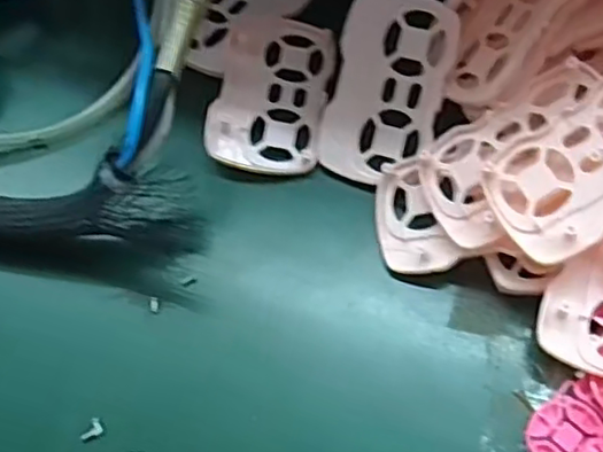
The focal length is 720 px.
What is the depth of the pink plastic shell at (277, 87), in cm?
36.0
